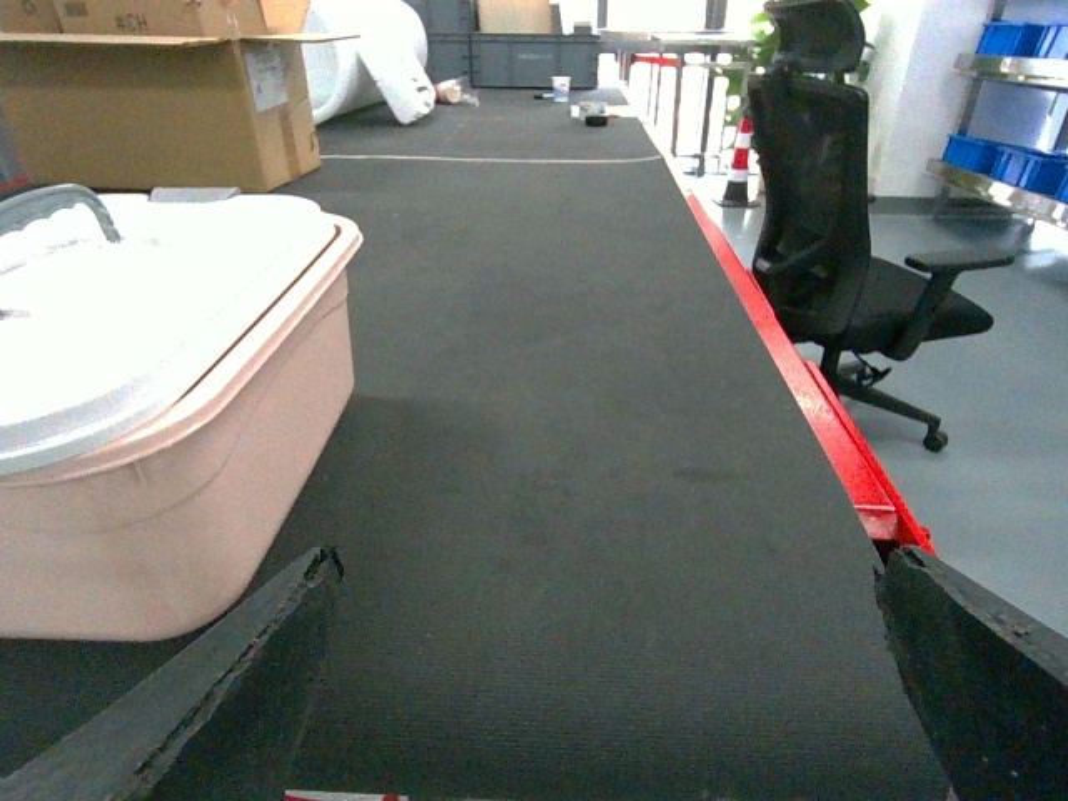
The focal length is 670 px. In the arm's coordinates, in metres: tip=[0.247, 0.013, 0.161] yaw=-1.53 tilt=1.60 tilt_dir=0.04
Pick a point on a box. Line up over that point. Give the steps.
Box: pixel (152, 484)
Going straight down, the gripper lands: below the picture
Error right in the picture ~ -0.178 m
Error up in the picture ~ 0.154 m
Picture right, in the arm's axes = (cos(yaw), sin(yaw)) = (cos(-1.53), sin(-1.53)) = (0.041, -0.999)
Picture up, in the arm's axes = (-sin(yaw), cos(yaw)) = (0.999, 0.041)
Move = error right * picture right + error up * picture up = -0.178 * (0.041, -0.999) + 0.154 * (0.999, 0.041) = (0.147, 0.184) m
Target = tip + move = (0.247, 0.013) + (0.147, 0.184) = (0.394, 0.197) m
Length of the move = sqrt(0.147**2 + 0.184**2) = 0.236 m
Lined up before the move (within 0.02 m)? 0.236 >= 0.02, so no
